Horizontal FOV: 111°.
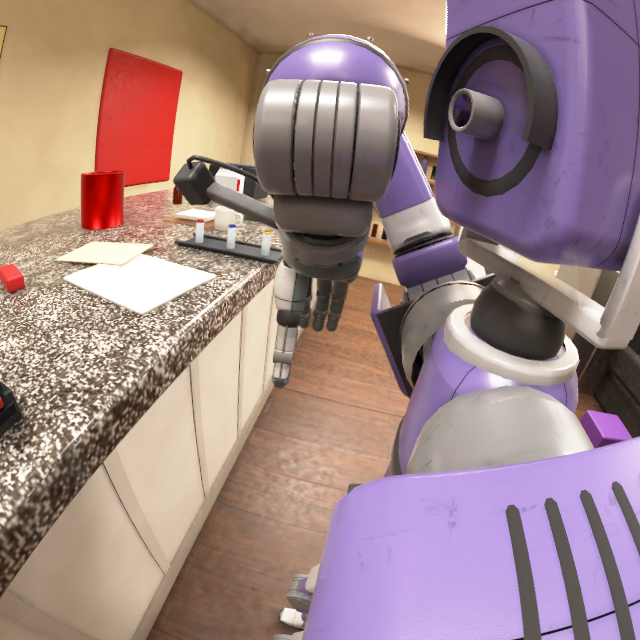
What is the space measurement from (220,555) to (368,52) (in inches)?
62.30

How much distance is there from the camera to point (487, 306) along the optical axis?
191mm

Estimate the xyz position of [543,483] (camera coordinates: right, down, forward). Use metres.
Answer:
(0.064, 0.047, 0.071)

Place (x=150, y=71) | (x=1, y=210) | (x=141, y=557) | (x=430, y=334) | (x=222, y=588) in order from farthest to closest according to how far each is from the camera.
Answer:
(x=150, y=71)
(x=1, y=210)
(x=222, y=588)
(x=141, y=557)
(x=430, y=334)

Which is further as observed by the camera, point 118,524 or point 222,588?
point 222,588

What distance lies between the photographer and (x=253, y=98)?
3.899 meters

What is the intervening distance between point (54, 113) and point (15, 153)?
38.6cm

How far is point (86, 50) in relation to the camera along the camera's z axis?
50.93 inches

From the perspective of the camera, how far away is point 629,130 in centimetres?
8.3

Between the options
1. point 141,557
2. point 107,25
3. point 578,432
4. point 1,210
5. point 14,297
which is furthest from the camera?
point 107,25

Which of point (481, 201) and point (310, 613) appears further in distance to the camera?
point (481, 201)

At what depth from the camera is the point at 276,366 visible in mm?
288

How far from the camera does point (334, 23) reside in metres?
2.420

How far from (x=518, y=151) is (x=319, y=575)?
182mm

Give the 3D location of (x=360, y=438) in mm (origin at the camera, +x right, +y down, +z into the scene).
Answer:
(247, 721, 1913)

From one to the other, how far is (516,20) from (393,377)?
101.65 inches

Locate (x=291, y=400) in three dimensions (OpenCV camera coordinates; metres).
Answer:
(-0.187, 0.530, 2.125)

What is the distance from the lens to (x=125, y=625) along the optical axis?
0.598 meters

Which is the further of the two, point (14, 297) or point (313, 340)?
point (313, 340)

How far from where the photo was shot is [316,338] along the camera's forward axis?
2897 millimetres

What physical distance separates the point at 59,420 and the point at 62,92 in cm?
230.5

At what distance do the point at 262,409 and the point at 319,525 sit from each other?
84.7 centimetres

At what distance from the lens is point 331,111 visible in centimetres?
12.9
